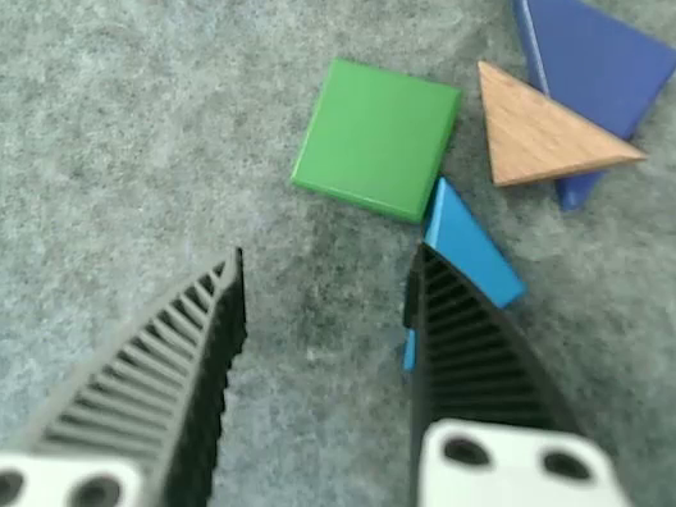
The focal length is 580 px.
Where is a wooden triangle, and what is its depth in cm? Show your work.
Pixel: (544, 136)
Endpoints: (519, 183), (563, 107)
Size in pixels = √((563 − 519)² + (183 − 107)²) = 88 px
True size ≈ 1.9 cm
Distance = focal length × true size ÷ size in pixels = 580 × 1.9 ÷ 88 = 12.5 cm
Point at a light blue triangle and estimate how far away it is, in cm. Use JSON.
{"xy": [467, 256], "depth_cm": 12.5}
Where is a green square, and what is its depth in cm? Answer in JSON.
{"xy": [377, 136], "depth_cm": 13.6}
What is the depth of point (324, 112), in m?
0.138
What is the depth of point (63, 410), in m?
0.083
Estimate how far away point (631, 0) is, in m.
0.147
